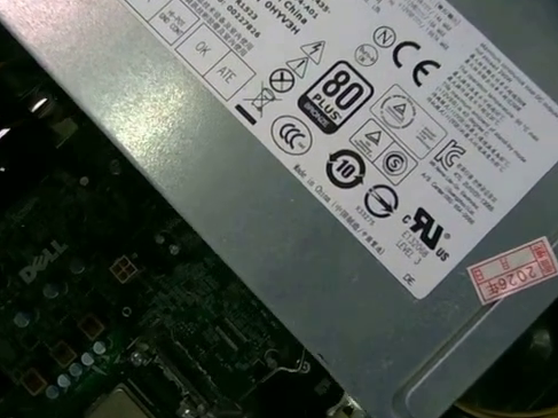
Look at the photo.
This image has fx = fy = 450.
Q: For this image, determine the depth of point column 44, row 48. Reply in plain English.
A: From where the picture was taken, point column 44, row 48 is about 8.0 cm away.
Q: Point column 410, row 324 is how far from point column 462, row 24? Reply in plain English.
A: Going straight from point column 462, row 24 to point column 410, row 324 covers 5.5 cm.
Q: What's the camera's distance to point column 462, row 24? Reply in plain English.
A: The depth of point column 462, row 24 is 8.5 cm.
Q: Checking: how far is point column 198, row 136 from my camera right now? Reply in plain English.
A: The scene depth at point column 198, row 136 is 8.0 cm.
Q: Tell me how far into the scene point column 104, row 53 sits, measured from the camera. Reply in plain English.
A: Point column 104, row 53 has a depth from the camera of 8.1 cm.
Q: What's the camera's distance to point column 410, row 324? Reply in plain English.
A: The estimated depth of point column 410, row 324 from the camera is 7.9 cm.
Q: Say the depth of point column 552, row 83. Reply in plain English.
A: The image puts point column 552, row 83 at a depth of 8.4 cm.
